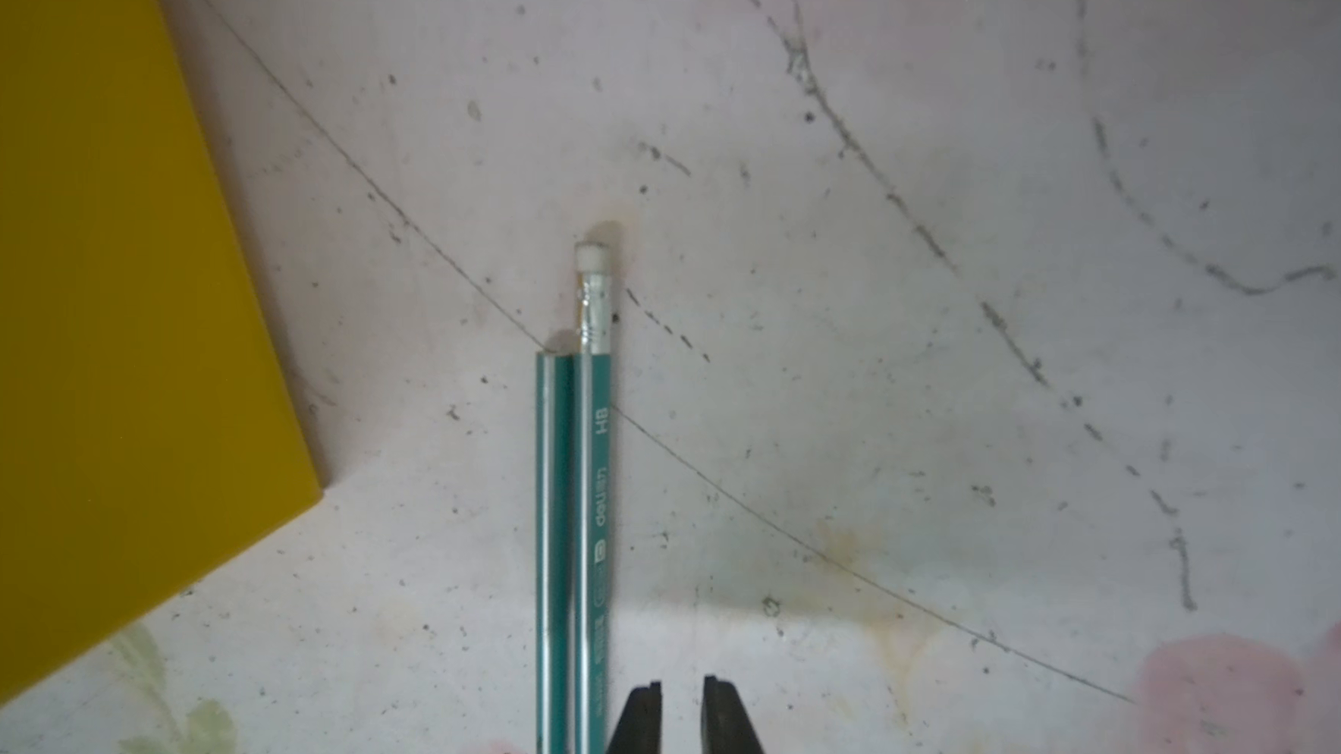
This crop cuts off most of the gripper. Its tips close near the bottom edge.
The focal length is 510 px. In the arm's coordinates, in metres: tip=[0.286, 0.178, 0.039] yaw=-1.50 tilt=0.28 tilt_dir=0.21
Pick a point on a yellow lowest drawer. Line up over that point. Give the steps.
Yellow lowest drawer: at (133, 456)
Where the gripper would land: (683, 631)
Gap right in the picture ≈ -0.084 m
Gap up in the picture ≈ 0.048 m
Picture right, in the arm's axes = (cos(yaw), sin(yaw)) = (cos(-1.50), sin(-1.50)) = (0.071, -0.997)
Picture up, in the arm's axes = (-sin(yaw), cos(yaw)) = (0.997, 0.071)
Move = gap right * picture right + gap up * picture up = -0.084 * (0.071, -0.997) + 0.048 * (0.997, 0.071) = (0.042, 0.087) m
Target = tip + move = (0.286, 0.178) + (0.042, 0.087) = (0.328, 0.265) m
Length of the move = sqrt(0.042^2 + 0.087^2) = 0.097 m
Lined up before the move (within 0.02 m)? 0.097 >= 0.02, so no
